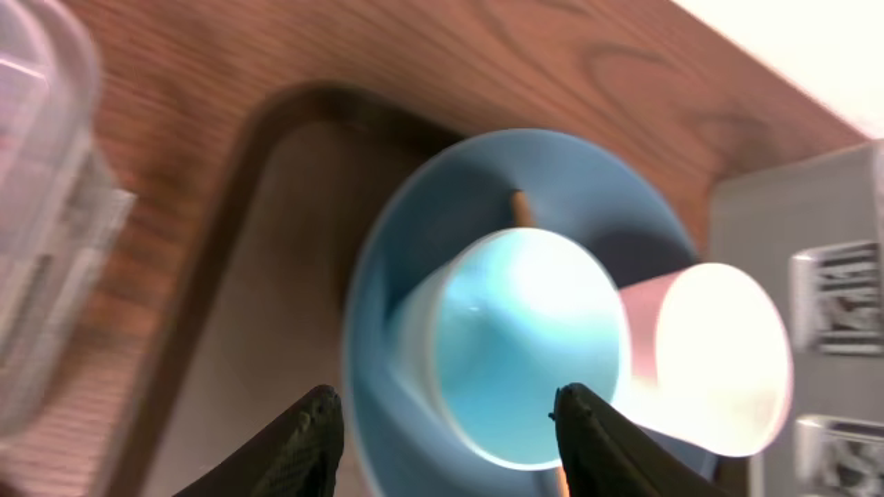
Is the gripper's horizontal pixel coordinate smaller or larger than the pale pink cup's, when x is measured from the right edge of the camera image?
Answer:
Larger.
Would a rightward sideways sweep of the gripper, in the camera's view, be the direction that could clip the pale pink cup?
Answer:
Yes.
